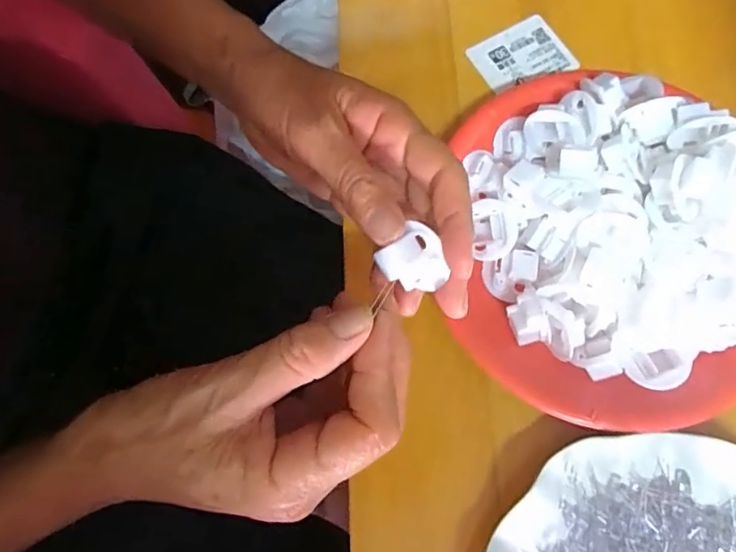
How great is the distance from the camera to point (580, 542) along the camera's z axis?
0.232m

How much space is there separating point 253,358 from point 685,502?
0.205 m

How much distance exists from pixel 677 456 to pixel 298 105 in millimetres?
237

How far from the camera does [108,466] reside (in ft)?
0.655

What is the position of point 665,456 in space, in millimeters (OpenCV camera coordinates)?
(141, 85, 236)

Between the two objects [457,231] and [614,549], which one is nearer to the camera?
[457,231]

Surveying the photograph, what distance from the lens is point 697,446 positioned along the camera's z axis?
0.766 ft

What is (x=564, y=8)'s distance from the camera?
13.81 inches

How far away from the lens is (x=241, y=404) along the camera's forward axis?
0.189 metres

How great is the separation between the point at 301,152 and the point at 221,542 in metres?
0.373

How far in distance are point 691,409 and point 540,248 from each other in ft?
0.345

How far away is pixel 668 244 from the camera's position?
0.811ft

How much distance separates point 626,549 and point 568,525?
0.025 m

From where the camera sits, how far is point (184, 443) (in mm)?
190

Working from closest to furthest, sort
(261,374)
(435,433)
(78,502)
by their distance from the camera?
1. (261,374)
2. (78,502)
3. (435,433)

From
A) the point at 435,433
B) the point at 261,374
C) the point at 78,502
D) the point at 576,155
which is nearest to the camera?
the point at 261,374

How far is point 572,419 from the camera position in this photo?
24.0cm

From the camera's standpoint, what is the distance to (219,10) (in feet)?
0.878

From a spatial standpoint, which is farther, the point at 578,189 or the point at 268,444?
the point at 578,189

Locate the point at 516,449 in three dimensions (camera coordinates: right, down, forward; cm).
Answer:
(7.8, 8.9, 26.4)

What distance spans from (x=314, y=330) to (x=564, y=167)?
0.510ft

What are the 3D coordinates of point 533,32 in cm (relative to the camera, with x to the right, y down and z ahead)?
(11.0, -16.0, 32.7)

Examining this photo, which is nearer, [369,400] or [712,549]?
[369,400]
